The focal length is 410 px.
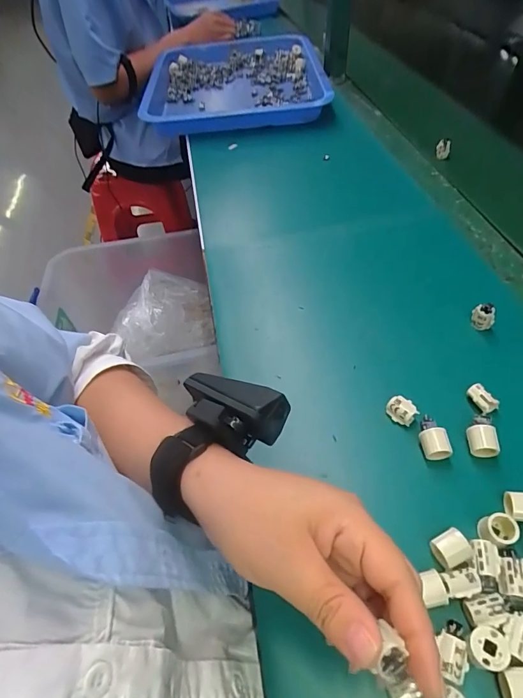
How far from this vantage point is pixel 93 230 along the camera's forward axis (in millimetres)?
1948

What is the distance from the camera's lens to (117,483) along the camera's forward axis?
0.215 meters

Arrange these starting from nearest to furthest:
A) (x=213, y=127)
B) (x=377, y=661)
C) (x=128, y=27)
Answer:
1. (x=377, y=661)
2. (x=213, y=127)
3. (x=128, y=27)

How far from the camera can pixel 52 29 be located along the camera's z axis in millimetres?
927

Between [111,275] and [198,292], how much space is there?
621 millimetres

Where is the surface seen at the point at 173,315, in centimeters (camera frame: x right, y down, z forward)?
(-22.7, -8.7, 106.5)

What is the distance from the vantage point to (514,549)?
26.4 centimetres

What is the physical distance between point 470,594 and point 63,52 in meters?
1.256

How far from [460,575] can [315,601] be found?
129 millimetres

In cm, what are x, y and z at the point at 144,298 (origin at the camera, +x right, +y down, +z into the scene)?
(-29.1, -12.5, 102.5)

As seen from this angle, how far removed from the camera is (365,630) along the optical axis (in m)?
0.170

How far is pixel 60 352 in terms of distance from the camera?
11.51 inches

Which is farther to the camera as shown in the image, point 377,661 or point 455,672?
point 455,672

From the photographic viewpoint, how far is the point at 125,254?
1.507 m

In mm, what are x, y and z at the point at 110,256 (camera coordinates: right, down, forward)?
(-565, -343, 1535)

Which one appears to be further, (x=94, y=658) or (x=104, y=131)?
(x=104, y=131)

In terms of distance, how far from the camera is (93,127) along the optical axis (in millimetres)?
1157

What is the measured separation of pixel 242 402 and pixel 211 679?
0.167 m

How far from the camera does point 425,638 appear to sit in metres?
0.167

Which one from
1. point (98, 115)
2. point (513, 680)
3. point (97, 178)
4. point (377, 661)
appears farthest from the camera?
point (97, 178)

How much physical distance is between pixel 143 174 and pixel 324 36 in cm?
66.2

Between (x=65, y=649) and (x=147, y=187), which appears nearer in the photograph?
(x=65, y=649)

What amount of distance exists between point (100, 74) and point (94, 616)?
42.49 inches
